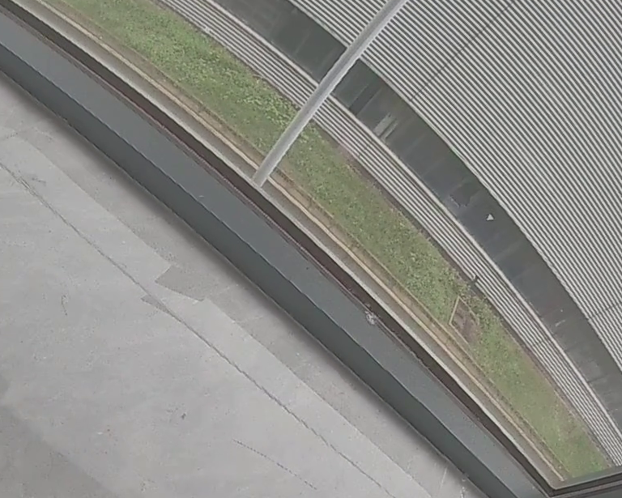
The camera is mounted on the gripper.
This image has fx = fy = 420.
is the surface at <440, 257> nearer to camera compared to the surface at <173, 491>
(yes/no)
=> No.
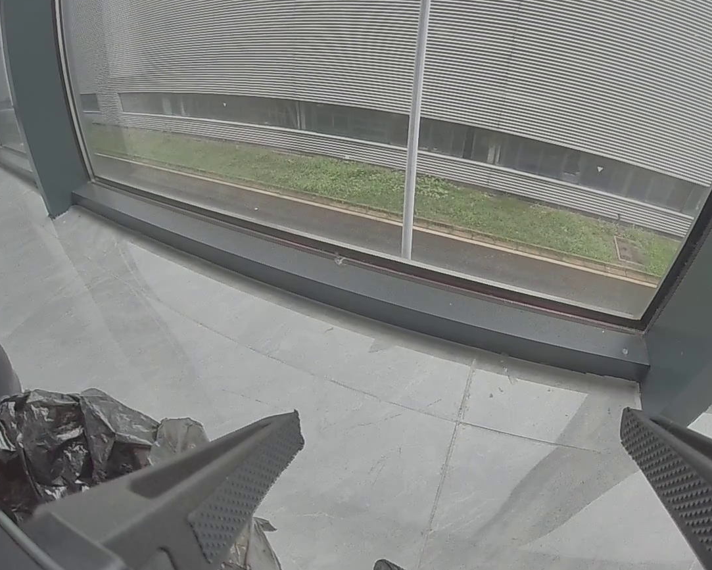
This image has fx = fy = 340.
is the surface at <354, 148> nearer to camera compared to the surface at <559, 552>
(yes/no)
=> No.
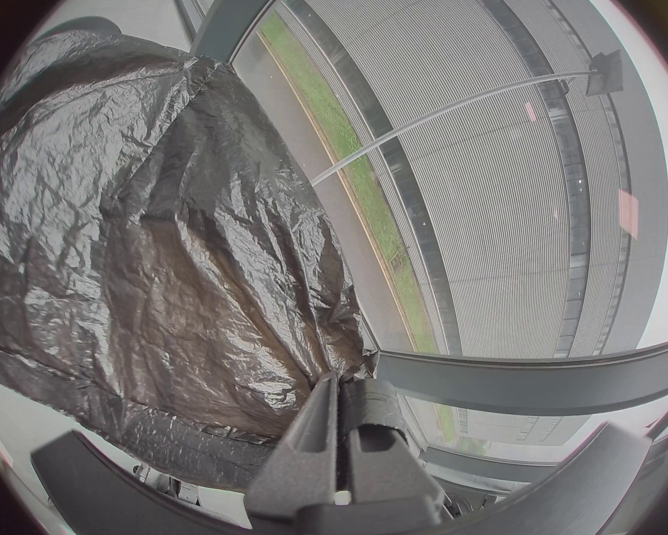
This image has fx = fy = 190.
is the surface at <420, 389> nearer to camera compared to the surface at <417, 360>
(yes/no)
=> Yes.
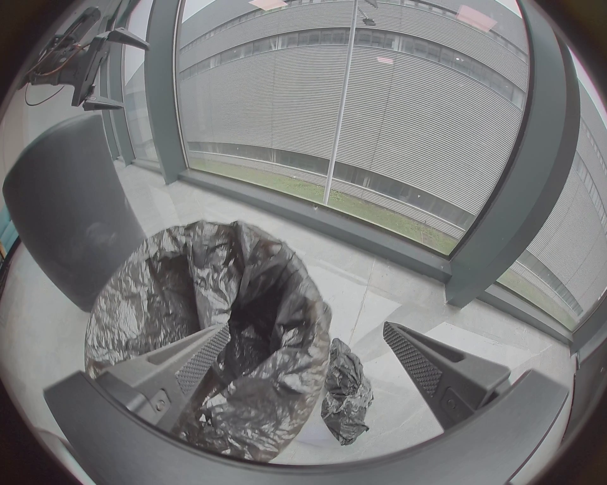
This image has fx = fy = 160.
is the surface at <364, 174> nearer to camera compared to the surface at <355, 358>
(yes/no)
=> No.
